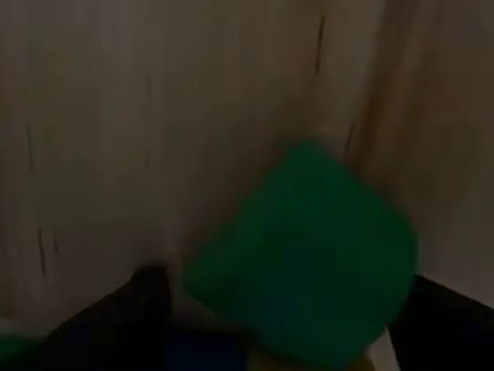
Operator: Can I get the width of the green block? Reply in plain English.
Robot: 33 mm
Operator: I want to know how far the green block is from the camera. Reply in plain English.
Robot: Roughly 83 mm from the viewpoint.
